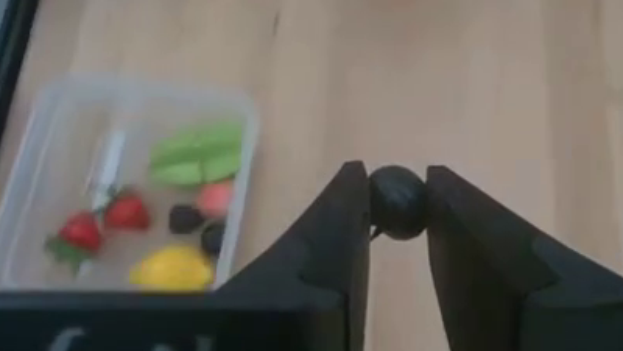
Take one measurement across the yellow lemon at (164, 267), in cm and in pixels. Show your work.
Real size ≈ 5.8 cm
Endpoints: (133, 267), (212, 267)
Size in pixels = 212 − 133 = 79 px
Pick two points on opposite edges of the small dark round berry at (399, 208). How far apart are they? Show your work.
Real size ≈ 1.5 cm
Endpoints: (399, 166), (399, 239)
Size in pixels = 239 − 166 = 73 px
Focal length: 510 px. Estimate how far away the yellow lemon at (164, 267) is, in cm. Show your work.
Distance = focal length × real size / size in pixels = 510 × 5.8 / 79 = 37.4 cm
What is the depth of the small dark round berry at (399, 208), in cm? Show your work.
Distance = focal length × real size / size in pixels = 510 × 1.5 / 73 = 10.5 cm
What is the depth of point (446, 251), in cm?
9.0
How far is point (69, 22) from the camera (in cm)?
47.3
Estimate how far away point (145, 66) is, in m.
0.455
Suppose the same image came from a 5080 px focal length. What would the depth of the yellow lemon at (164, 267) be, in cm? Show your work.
Distance = focal length × real size / size in pixels = 5080 × 5.8 / 79 = 373.0 cm
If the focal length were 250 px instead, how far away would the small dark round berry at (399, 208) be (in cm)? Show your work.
Distance = focal length × real size / size in pixels = 250 × 1.5 / 73 = 5.1 cm
